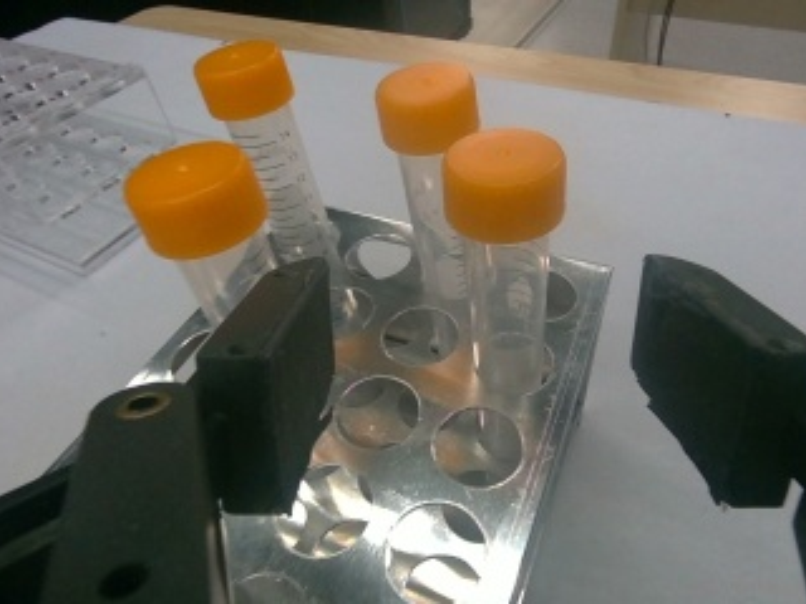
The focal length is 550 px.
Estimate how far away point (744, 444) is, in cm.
7.4
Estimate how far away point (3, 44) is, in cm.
30.0
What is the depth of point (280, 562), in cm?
10.1
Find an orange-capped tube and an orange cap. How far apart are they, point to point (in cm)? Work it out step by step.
Orange-capped tube: at (502, 164), depth ~ 9.1 cm
Orange cap: at (192, 190), depth ~ 8.5 cm
Difference across the image ~ 4.9 cm
Depth difference = 9.1 - 8.5 = 0.6 cm
Straight-line distance = sqrt(difference across the image**2 + depth difference**2) = sqrt(4.9**2 + 0.6**2) = 4.9 cm
